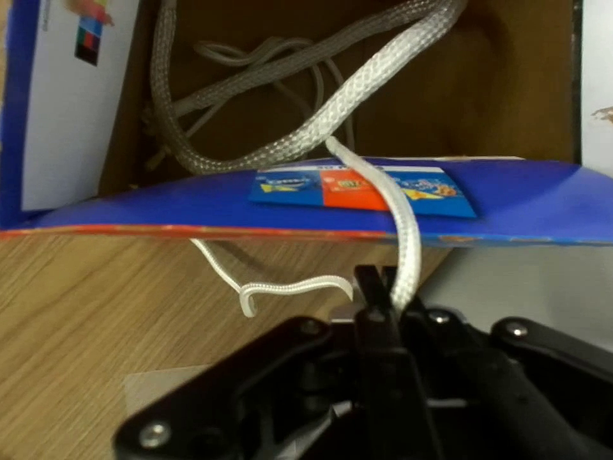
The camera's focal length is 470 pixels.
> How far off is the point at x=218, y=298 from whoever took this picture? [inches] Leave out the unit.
14.8
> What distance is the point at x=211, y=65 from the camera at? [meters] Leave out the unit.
0.346
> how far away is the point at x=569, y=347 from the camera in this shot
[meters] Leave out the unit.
0.114
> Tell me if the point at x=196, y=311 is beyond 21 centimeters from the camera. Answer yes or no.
yes
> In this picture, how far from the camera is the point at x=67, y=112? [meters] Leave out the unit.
0.159
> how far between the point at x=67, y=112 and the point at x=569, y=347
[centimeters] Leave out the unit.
16.7
